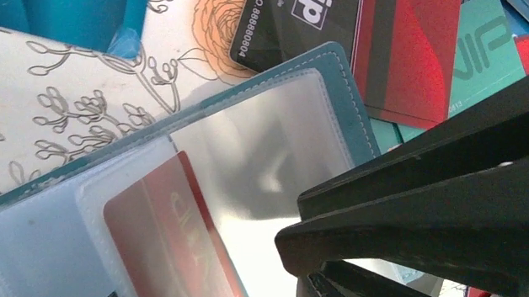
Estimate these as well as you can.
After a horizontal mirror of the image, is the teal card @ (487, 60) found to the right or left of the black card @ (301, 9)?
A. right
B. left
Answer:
B. left
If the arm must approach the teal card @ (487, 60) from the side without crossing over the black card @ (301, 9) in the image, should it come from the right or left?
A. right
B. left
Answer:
A. right
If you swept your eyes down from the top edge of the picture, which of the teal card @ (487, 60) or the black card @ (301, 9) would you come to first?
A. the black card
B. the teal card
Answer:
A. the black card
